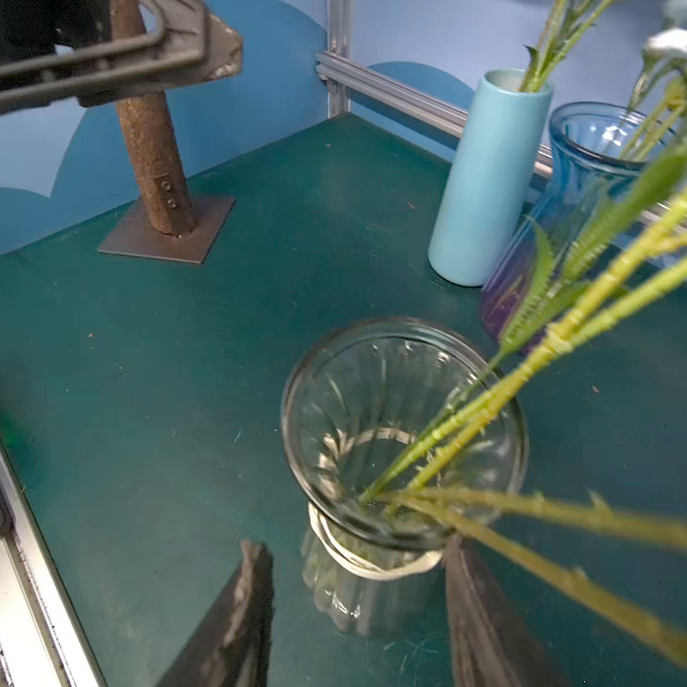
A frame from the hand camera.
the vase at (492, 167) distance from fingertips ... 41.2 cm
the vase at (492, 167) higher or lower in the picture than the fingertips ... higher
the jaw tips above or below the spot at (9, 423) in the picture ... below
